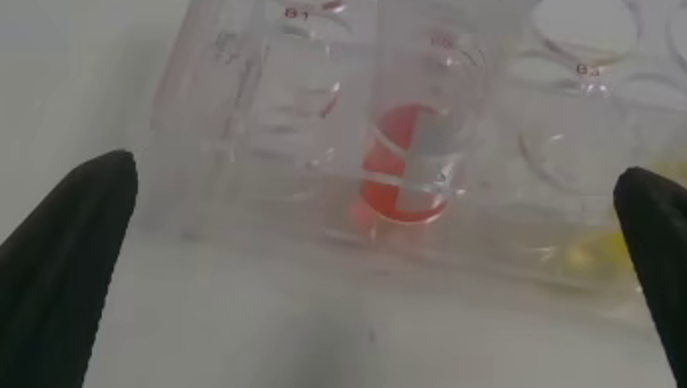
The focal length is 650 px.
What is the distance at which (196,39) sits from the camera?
0.242 meters

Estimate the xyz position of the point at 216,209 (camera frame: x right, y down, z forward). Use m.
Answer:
(-0.042, 0.005, 0.212)

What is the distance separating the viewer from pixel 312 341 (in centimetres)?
19.6

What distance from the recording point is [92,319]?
98mm

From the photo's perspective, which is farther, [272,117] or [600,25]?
[600,25]

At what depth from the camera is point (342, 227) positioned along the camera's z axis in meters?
0.211

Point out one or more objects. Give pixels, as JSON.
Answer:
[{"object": "clear rack", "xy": [266, 83]}]

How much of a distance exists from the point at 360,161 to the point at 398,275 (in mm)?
39

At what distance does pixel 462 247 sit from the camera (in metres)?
0.211

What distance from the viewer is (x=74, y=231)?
0.093 meters

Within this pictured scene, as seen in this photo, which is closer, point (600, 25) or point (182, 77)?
point (182, 77)

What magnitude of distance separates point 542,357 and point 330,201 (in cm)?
8.2

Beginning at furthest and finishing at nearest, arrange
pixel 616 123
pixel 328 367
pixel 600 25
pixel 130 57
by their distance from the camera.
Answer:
pixel 600 25
pixel 130 57
pixel 616 123
pixel 328 367

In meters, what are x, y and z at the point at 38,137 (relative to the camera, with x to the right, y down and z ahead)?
(-0.105, -0.020, 0.220)

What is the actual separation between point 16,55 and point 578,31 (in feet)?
0.694

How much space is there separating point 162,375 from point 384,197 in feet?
0.278

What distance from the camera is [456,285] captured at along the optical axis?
206mm

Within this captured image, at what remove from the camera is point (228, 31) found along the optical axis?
0.800 ft
